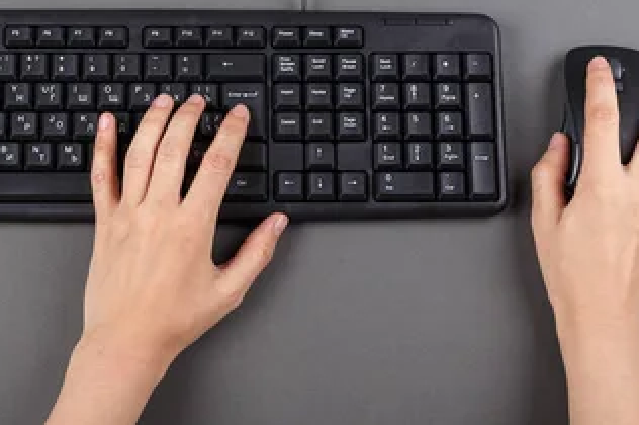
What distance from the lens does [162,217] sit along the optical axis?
63 centimetres

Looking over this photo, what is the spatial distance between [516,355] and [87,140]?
357 millimetres

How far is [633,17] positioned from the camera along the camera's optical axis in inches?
28.0

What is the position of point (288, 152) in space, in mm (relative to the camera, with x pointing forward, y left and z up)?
(657, 24, 45)

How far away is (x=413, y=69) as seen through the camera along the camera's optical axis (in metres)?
0.67

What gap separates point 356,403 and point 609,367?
18 cm

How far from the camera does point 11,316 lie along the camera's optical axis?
25.6 inches

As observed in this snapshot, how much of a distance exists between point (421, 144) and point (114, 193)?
0.76ft

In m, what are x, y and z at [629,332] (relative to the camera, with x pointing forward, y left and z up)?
(0.66, -0.22, -0.09)

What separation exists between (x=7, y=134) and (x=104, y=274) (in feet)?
0.42

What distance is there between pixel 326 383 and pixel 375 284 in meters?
0.08

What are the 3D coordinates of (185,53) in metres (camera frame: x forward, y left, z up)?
(0.66, 0.10, 0.12)

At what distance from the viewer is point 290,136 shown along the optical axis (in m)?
0.66

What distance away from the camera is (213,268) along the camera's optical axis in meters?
0.65

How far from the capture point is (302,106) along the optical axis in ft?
2.17

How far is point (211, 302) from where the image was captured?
63 cm

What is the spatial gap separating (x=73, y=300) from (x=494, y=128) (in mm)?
341

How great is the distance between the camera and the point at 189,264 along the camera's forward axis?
64cm
